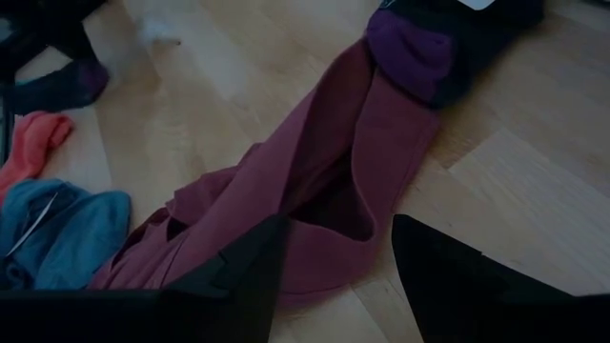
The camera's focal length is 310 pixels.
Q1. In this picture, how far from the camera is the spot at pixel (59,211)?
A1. approximately 26.2 cm

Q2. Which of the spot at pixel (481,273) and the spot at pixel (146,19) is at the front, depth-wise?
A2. the spot at pixel (481,273)

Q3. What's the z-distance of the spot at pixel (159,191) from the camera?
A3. approximately 26.4 cm

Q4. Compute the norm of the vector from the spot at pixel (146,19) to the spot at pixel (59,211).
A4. approximately 29.3 cm

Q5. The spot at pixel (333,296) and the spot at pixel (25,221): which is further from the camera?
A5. the spot at pixel (25,221)

